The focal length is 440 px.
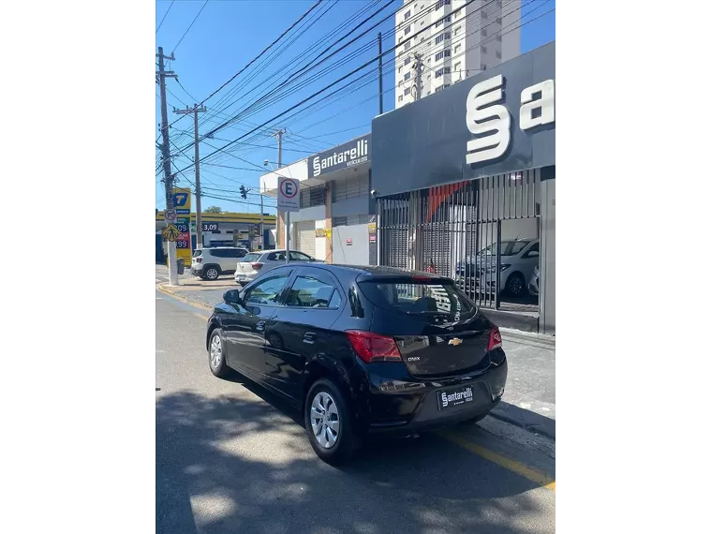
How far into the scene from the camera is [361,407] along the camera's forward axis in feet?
10.8

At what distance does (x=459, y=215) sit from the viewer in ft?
32.3

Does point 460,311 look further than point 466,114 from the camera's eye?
No

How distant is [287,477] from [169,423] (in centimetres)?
161

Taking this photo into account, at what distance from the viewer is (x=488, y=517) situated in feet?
9.52

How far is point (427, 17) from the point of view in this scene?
56.9 meters

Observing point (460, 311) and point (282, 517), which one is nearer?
point (282, 517)

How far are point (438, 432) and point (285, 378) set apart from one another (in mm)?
1557

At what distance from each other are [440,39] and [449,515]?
56.2 metres

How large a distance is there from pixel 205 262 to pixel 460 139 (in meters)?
15.1

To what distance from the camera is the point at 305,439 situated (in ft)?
13.0

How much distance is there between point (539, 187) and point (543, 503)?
6337 mm

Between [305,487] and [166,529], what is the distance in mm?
929

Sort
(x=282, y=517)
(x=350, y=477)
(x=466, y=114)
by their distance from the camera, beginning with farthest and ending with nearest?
1. (x=466, y=114)
2. (x=350, y=477)
3. (x=282, y=517)

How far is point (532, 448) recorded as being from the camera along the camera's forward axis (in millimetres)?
3992

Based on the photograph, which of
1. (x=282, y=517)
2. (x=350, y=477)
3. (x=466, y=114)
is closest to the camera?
(x=282, y=517)

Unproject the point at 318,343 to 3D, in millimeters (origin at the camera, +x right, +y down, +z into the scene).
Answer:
(-316, 643, 3732)

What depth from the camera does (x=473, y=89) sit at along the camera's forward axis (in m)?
9.20

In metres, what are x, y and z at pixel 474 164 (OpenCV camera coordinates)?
(2.49, -2.14, 9.27)

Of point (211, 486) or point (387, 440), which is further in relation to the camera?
point (387, 440)

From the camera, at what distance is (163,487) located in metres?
3.14

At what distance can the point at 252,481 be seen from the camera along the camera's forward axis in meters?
3.25

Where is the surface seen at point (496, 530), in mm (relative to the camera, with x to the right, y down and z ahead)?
(875, 1642, 2760)
